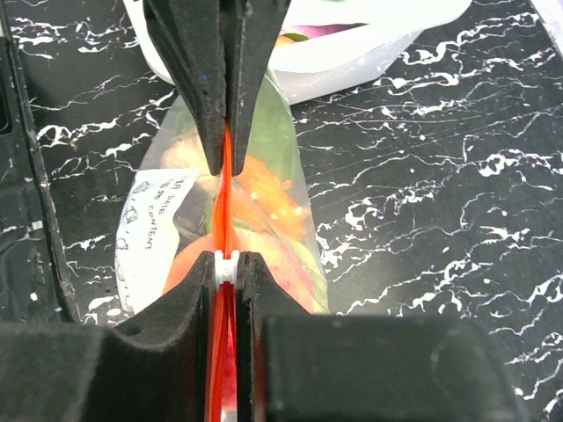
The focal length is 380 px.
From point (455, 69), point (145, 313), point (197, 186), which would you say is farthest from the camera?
point (455, 69)

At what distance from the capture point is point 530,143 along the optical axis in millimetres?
523

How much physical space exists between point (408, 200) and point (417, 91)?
0.494 ft

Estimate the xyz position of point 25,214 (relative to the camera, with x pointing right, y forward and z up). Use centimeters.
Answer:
(-27.7, 38.8, -0.3)

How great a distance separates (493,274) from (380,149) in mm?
198

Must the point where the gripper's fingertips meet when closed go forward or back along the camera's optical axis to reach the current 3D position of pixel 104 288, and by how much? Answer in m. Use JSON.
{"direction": "forward", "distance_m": 0.235}

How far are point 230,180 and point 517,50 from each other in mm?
574

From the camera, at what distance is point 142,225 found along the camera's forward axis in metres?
0.179

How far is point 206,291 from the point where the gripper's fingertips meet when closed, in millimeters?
44

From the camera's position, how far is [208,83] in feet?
0.473

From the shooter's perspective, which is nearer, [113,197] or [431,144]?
[113,197]

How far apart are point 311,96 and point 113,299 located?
0.319 m

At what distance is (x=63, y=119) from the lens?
420 millimetres

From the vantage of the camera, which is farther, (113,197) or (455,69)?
(455,69)

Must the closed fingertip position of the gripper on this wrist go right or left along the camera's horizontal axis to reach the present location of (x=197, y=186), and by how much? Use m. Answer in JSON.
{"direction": "left", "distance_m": 0.020}

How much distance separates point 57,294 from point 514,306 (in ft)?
1.670

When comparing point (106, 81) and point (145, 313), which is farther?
point (106, 81)

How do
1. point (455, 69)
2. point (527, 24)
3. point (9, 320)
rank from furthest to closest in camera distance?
point (527, 24)
point (455, 69)
point (9, 320)

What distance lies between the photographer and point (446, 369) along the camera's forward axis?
0.104 ft

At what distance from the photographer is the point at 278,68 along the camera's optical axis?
32.7 centimetres

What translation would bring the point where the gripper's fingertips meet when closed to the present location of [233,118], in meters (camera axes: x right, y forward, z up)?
(0.000, 0.011, 0.057)

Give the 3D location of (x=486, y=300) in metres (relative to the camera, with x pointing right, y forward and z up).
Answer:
(0.235, 0.456, -0.103)

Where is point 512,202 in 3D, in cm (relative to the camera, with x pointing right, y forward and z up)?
(28.6, 49.6, 1.0)

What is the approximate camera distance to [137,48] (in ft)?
1.503

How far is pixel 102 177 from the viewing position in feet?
1.350

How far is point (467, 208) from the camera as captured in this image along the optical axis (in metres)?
0.482

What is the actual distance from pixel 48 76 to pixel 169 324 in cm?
47.0
